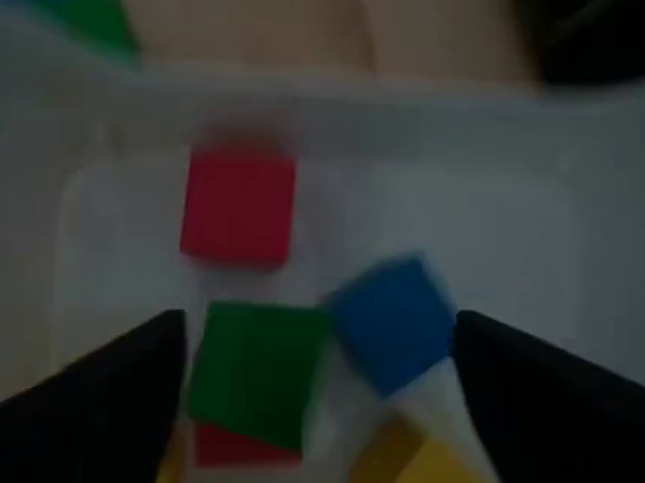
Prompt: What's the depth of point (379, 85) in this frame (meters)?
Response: 0.179

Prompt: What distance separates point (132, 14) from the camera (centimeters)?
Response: 17.0

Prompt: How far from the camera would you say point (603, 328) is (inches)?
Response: 6.3

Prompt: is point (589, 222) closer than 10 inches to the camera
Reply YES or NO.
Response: YES.

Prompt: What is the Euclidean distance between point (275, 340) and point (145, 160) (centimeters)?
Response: 7.7

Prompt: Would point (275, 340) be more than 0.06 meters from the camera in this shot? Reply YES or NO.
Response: YES.

